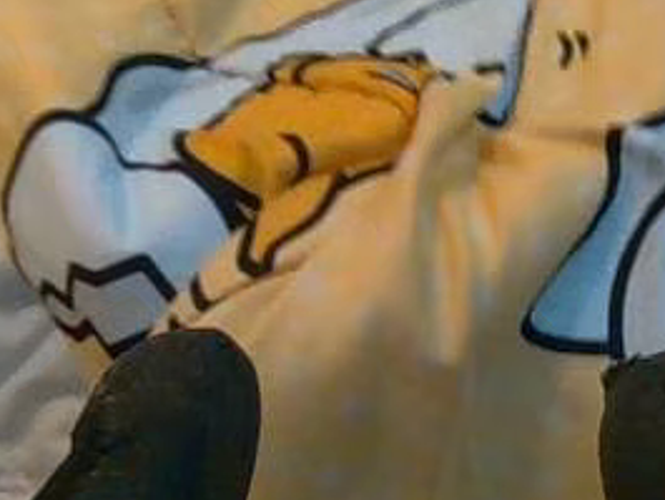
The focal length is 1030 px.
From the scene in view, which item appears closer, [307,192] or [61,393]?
[307,192]

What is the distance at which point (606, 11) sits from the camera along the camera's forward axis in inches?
17.84

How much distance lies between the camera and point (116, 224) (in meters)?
0.39

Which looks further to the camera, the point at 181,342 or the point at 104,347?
the point at 104,347

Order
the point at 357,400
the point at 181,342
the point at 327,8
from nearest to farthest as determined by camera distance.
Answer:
the point at 181,342 < the point at 357,400 < the point at 327,8

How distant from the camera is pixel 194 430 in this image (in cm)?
7.9

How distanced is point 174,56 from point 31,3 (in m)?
0.07

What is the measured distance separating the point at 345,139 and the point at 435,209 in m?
0.06

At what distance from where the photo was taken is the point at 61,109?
15.97 inches

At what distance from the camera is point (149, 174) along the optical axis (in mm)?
405

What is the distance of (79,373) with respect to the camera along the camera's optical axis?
1.435 ft

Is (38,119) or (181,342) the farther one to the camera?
(38,119)

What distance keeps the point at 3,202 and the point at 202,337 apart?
13.57 inches

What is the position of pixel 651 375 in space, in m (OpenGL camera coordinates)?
(0.029, -0.011, -0.092)

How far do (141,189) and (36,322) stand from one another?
8.5 centimetres

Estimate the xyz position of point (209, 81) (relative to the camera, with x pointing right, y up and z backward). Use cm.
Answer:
(-5.4, 7.4, -46.1)

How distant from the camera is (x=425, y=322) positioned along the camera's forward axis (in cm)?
35.2

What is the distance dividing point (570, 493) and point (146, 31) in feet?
0.89

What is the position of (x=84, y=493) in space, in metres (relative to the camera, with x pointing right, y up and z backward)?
(-0.017, -0.017, -0.071)

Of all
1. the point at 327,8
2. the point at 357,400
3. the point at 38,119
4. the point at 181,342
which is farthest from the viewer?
the point at 327,8

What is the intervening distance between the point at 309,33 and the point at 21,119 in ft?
0.48

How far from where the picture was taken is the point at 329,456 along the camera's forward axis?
0.36 metres

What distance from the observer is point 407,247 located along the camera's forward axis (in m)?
0.36
